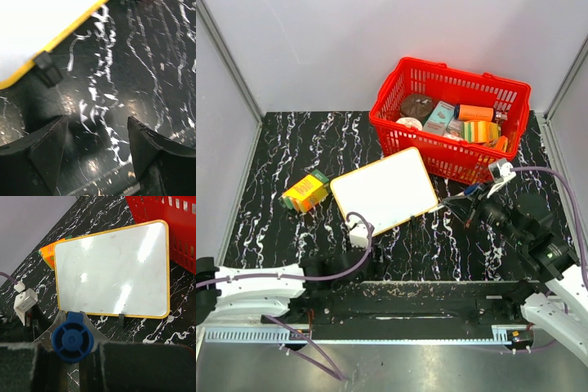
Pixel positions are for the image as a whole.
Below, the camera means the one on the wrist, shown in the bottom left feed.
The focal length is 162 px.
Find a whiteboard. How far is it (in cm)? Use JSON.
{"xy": [111, 272], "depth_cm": 39.8}
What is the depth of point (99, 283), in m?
0.41
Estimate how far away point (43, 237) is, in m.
0.85
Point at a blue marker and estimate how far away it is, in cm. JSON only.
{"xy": [73, 342], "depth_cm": 6.7}
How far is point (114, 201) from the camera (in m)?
0.70
